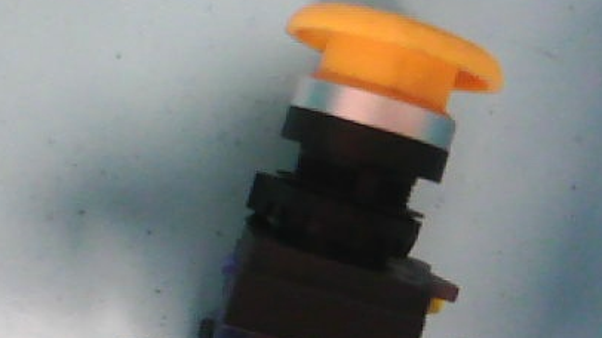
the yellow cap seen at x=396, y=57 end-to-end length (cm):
4.0
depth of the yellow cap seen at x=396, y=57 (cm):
12.0
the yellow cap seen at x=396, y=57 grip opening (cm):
1.3
